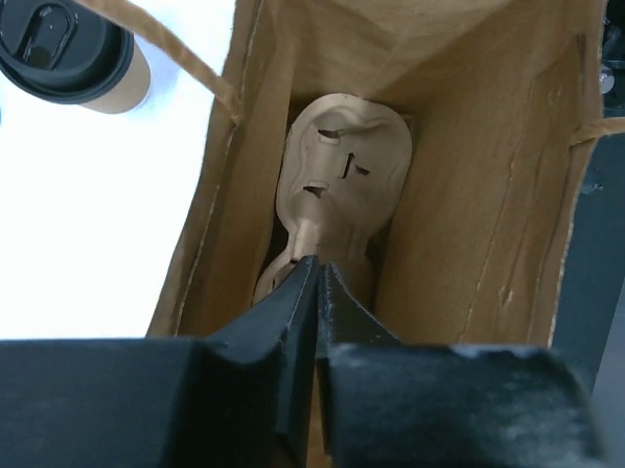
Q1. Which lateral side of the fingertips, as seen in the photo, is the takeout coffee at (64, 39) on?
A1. left

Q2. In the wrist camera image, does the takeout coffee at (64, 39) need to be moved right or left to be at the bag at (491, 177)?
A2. right

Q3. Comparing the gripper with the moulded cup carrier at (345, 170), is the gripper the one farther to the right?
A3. nope

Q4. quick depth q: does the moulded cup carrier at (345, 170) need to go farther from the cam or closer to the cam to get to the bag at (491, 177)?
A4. closer

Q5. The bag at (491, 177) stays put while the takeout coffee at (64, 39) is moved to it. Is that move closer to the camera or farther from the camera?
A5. closer

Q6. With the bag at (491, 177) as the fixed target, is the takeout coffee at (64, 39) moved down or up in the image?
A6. down

